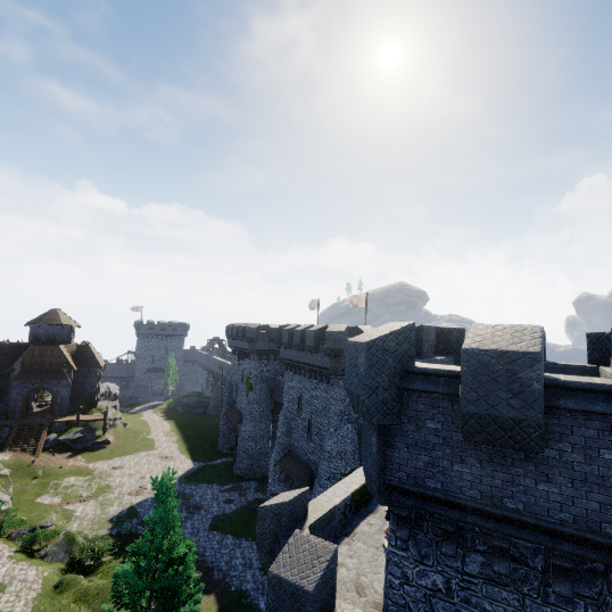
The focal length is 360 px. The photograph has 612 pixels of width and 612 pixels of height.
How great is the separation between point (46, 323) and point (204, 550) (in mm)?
39349

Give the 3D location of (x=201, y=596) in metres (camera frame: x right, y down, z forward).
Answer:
(-3.66, 10.41, 13.41)

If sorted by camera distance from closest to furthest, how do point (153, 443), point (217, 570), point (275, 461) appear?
1. point (217, 570)
2. point (275, 461)
3. point (153, 443)

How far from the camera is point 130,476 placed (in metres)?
40.9

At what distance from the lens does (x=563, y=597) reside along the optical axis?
21.5 feet

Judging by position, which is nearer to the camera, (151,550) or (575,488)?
(575,488)

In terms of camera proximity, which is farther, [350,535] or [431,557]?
[350,535]

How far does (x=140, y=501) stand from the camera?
3529 centimetres

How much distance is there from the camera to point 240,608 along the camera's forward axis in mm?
22815

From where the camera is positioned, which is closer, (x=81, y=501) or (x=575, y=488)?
(x=575, y=488)

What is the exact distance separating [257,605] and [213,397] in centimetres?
5011

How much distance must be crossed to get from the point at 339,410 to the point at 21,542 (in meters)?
22.7

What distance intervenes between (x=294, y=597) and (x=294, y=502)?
11.5 ft

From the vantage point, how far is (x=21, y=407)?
4745 centimetres

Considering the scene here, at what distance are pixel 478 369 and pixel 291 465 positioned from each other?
27.0 m

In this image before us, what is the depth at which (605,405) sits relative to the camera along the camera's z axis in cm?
598

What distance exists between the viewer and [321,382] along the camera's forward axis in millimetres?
28185

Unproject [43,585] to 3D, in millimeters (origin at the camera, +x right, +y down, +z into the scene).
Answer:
(-14578, 15679, 21485)

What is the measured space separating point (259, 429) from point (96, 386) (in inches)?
1055

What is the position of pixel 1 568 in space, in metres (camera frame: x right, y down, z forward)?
(-17.63, 15.33, 22.49)

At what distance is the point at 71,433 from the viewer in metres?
45.8

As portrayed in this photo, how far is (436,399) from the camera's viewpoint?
763 centimetres

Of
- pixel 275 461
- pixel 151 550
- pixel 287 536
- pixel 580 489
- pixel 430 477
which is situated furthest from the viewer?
pixel 275 461
